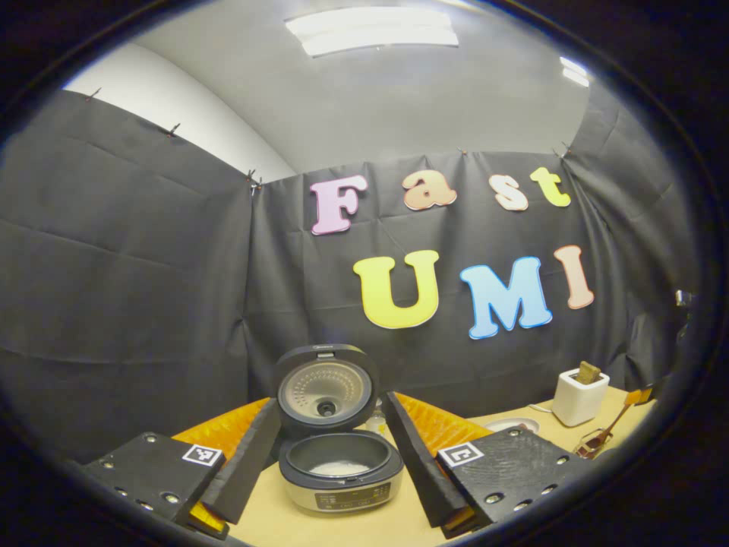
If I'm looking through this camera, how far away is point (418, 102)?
178.4 centimeters
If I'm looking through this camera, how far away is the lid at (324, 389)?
48.1 centimeters
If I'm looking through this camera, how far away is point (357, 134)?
229.6 centimeters
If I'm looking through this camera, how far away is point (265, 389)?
90.9 centimeters
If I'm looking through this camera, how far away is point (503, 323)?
83.6 centimeters
